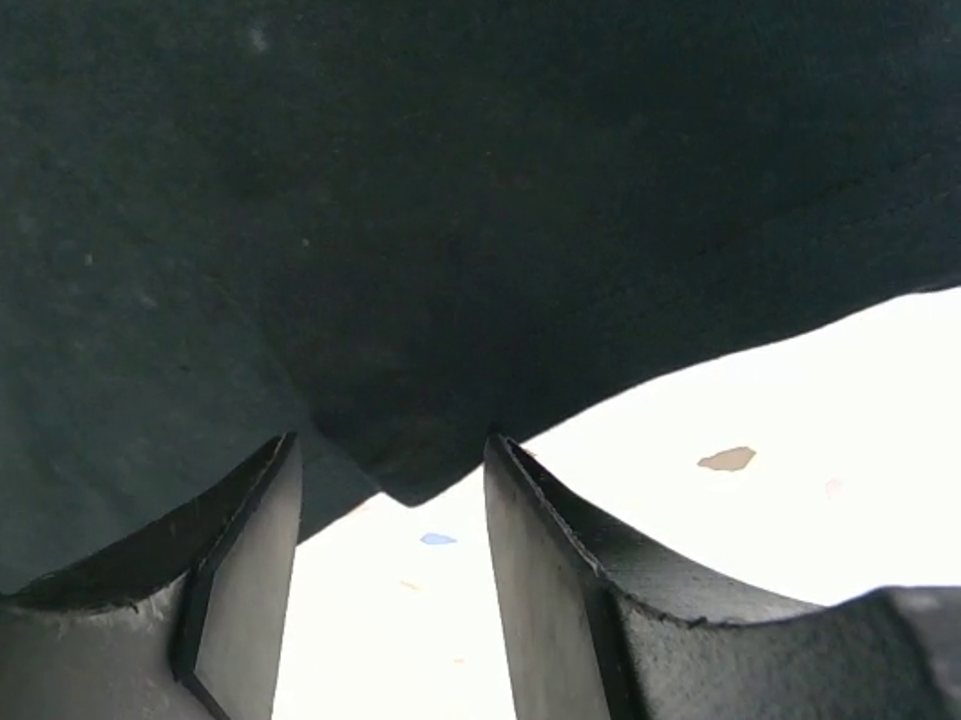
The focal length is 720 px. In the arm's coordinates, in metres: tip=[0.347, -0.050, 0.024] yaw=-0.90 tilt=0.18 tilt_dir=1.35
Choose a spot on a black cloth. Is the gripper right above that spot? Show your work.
Black cloth: at (171, 190)
Spot straight below the gripper: (395, 413)
Offset right in the image ≈ -0.041 m
Offset up in the image ≈ 0.051 m
Image right, in the arm's axes = (cos(yaw), sin(yaw)) = (cos(-0.90), sin(-0.90)) = (0.622, -0.783)
Image up, in the arm's axes = (-sin(yaw), cos(yaw)) = (0.783, 0.622)
Move = offset right × image right + offset up × image up = -0.041 × (0.622, -0.783) + 0.051 × (0.783, 0.622) = (0.014, 0.064) m
Goal = tip + move = (0.347, -0.050) + (0.014, 0.064) = (0.361, 0.014) m
Length of the move = √(0.014² + 0.064²) = 0.066 m
Lined up (within 0.02 m)? 0.066 ≥ 0.02, so no
